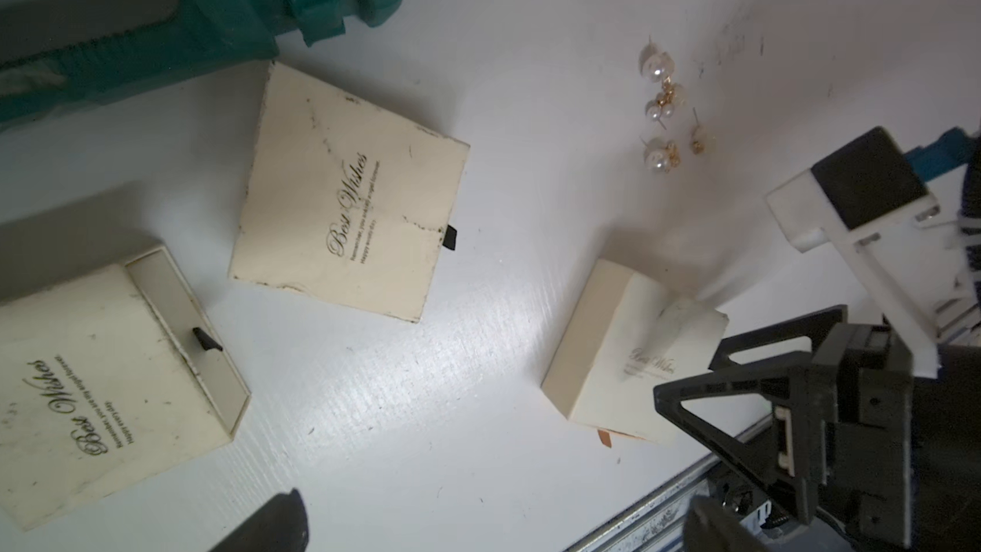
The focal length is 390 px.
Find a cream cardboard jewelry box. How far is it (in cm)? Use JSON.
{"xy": [86, 394], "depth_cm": 14.1}
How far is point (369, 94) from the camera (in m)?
0.174
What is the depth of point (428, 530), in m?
0.256
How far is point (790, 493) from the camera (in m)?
0.183
